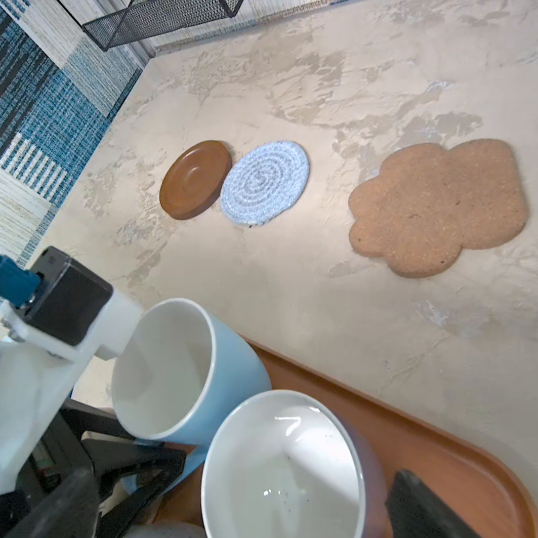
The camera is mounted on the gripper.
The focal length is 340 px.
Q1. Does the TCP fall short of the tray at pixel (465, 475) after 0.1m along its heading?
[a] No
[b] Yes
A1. [a]

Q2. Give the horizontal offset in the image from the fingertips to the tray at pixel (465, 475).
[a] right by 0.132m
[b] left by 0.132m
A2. [a]

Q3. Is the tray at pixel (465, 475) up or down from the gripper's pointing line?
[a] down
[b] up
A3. [a]

